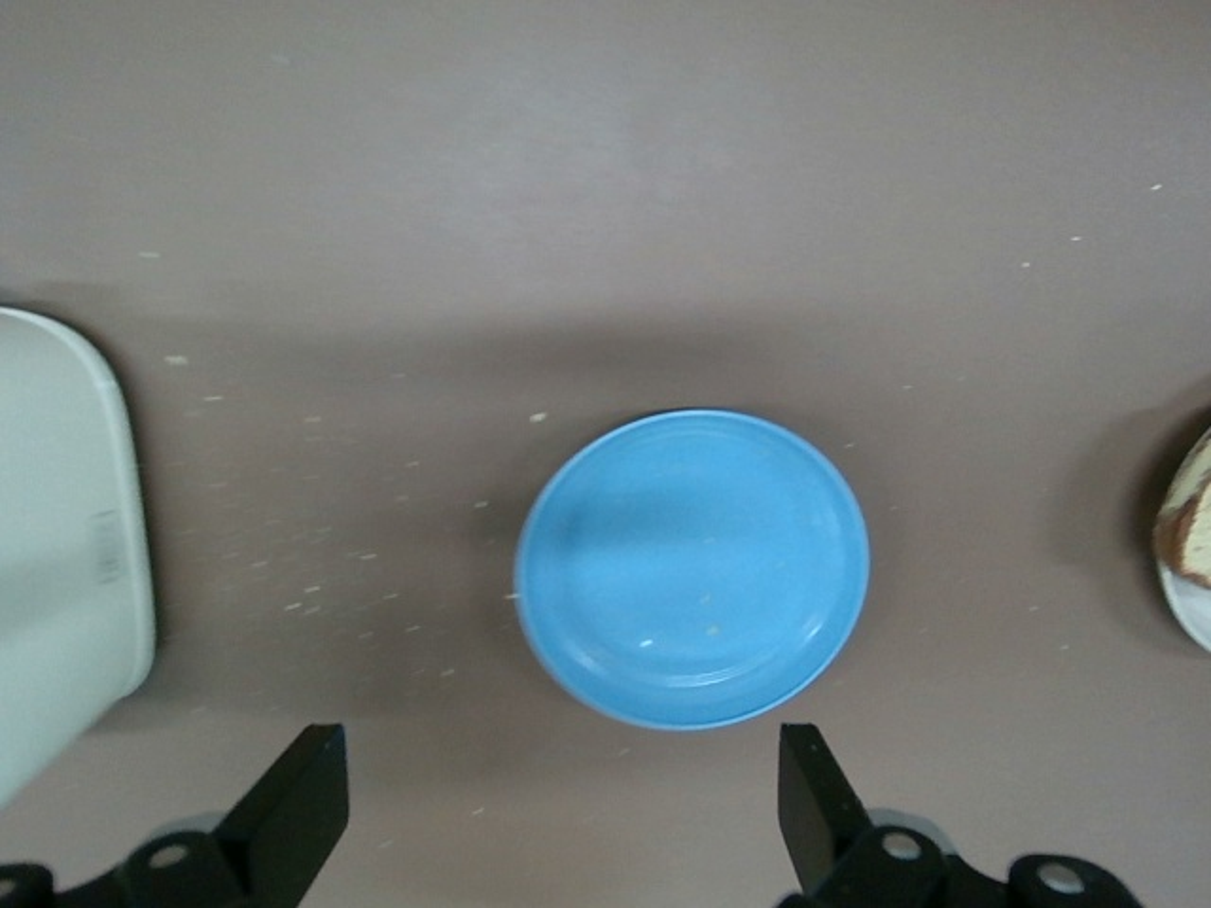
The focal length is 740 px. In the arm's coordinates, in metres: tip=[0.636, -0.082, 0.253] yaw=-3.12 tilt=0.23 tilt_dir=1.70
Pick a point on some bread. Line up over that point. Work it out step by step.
Bread: at (1183, 524)
Spot straight below the gripper: (581, 425)
Gap right in the picture ≈ 0.334 m
Gap up in the picture ≈ -0.055 m
Picture right, in the arm's axes = (cos(yaw), sin(yaw)) = (cos(-3.12), sin(-3.12)) = (-1.000, -0.022)
Picture up, in the arm's axes = (-sin(yaw), cos(yaw)) = (0.022, -1.000)
Move = gap right × picture right + gap up × picture up = 0.334 × (-1.000, -0.022) + (-0.055) × (0.022, -1.000) = (-0.335, 0.048) m
New position = tip + move = (0.636, -0.082) + (-0.335, 0.048) = (0.301, -0.034) m
Distance to move = √((-0.335)² + 0.048²) = 0.338 m
Already lined up (within 0.02 m)? 0.338 ≥ 0.02, so no
